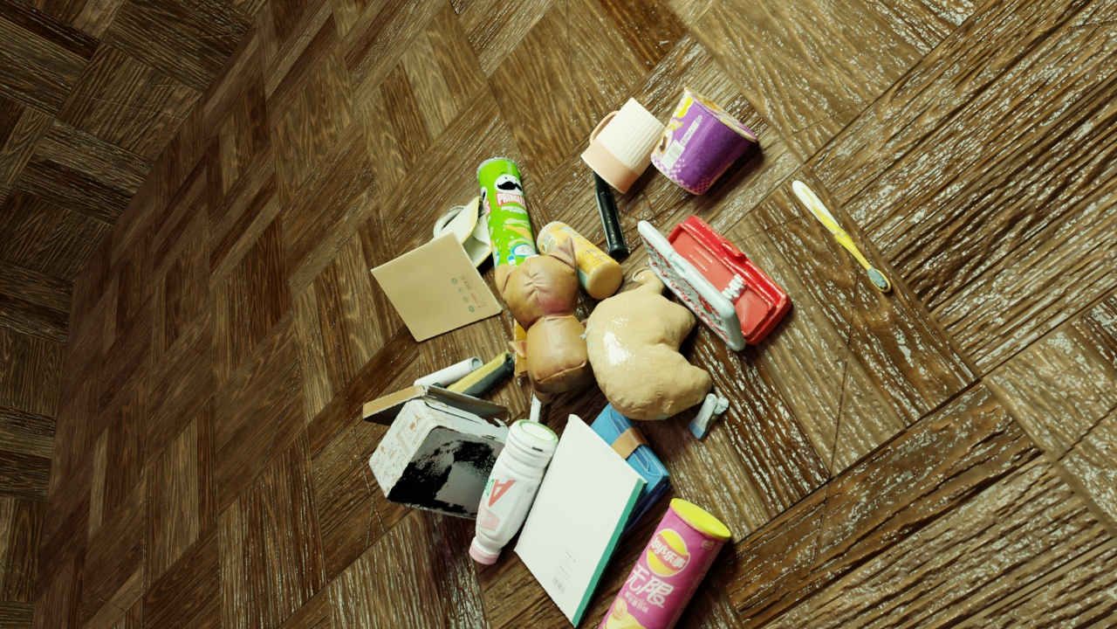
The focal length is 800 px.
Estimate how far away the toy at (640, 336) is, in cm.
97.3
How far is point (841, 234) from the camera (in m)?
0.873
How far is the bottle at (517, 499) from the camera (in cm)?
105.9
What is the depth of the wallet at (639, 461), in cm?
97.5
